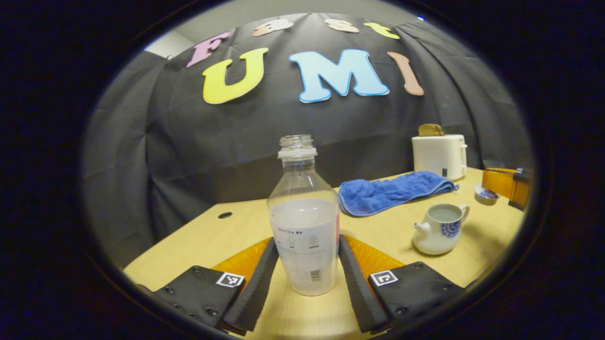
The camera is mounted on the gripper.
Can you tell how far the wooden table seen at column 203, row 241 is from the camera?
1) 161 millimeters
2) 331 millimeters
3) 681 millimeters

2

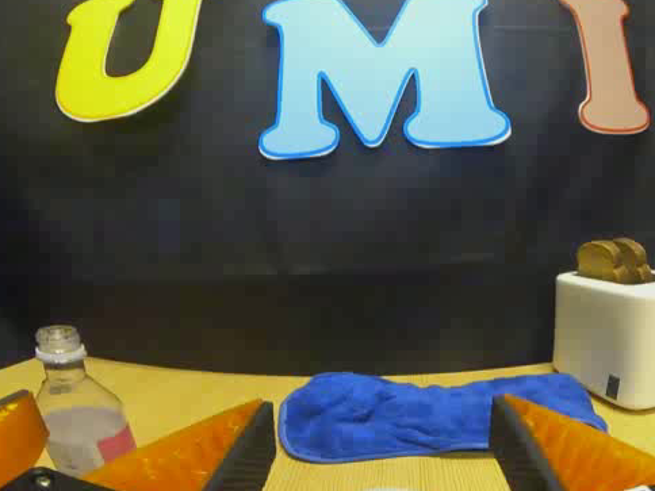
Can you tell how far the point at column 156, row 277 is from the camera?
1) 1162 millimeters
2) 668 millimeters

2

